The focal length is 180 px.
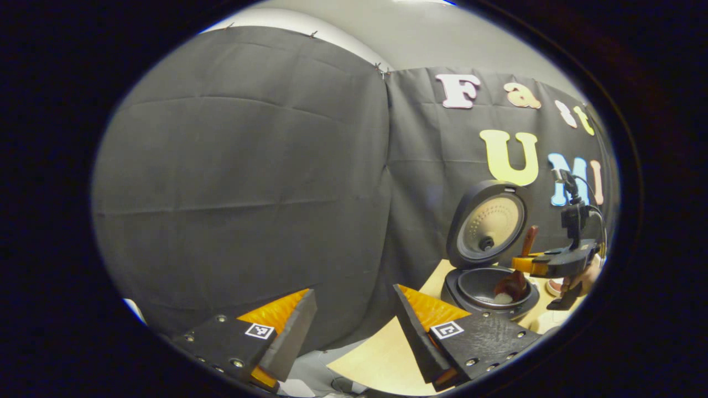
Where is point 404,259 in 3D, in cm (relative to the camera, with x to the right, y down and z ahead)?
(28.6, 38.5, 94.2)

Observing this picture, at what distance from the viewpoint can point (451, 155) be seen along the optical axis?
79.8cm

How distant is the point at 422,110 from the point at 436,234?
83.1 centimetres

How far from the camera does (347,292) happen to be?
0.767 metres

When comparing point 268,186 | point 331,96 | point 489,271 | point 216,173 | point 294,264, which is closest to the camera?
point 489,271

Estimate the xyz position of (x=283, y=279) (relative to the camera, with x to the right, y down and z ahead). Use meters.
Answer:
(-0.258, 0.325, 0.548)

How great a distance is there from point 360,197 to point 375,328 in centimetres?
102.7

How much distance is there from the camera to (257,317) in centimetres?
8.1

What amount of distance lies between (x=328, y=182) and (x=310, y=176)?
85 mm

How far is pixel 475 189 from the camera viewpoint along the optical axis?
328mm

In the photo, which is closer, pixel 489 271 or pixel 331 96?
pixel 489 271

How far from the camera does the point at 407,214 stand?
0.921 meters

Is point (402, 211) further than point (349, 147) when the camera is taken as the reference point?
Yes

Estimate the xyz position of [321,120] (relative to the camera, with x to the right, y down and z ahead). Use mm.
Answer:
(-137, -383, 662)

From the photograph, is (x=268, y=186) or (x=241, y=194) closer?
(x=241, y=194)

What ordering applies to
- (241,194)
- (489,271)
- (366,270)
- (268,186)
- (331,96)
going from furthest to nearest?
(366,270) > (331,96) > (268,186) > (241,194) > (489,271)

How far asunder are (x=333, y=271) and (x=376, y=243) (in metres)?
0.305

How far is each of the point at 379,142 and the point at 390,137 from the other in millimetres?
118

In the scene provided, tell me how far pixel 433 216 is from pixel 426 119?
2.106 feet

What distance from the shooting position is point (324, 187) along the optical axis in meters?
0.685

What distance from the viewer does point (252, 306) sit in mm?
446

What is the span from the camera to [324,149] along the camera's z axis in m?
0.681

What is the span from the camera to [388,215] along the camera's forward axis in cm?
95.2
